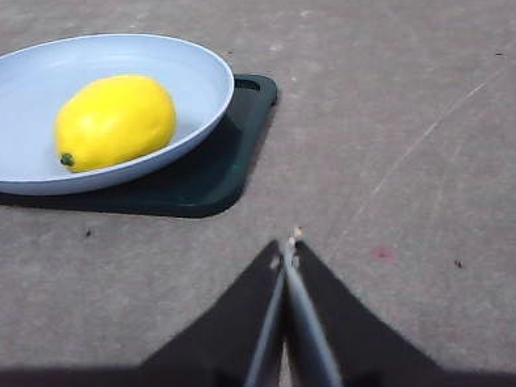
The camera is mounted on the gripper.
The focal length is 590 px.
- narrower than 3 centimetres, the lemon? (Y/N)
= N.
